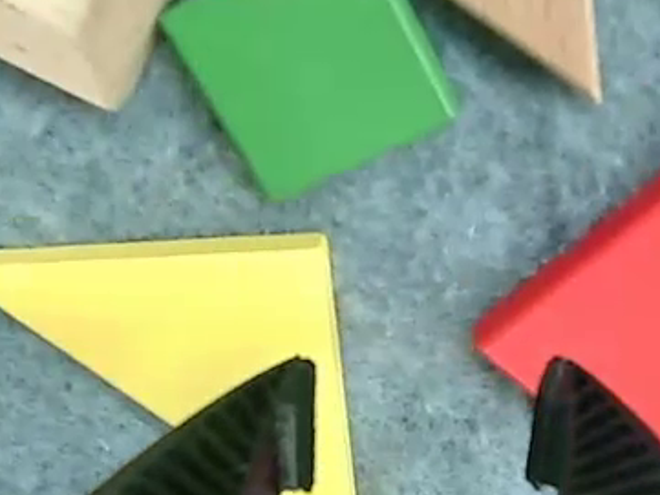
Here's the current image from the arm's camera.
### does the point at [211, 355] exceed 0.2 m in distance from the camera
Yes or no?
No

### Can you tell how far the yellow triangle at [196, 311] is from the camera?
0.151 m

### Depth of the green square at [309, 52] from the viewer?
0.126 m

### Estimate the camera's range to the point at [452, 88].
0.134 m

### Farther one, the point at [86, 221] or the point at [344, 30]?
The point at [86, 221]

### Judge whether the point at [633, 125] lies more than 0.1 m away from the camera. Yes or no?
Yes

### Along the viewing direction, how far away is the point at [467, 293]?
0.153 m

### I want to know how far the point at [571, 110] is from the camera.
0.134 m

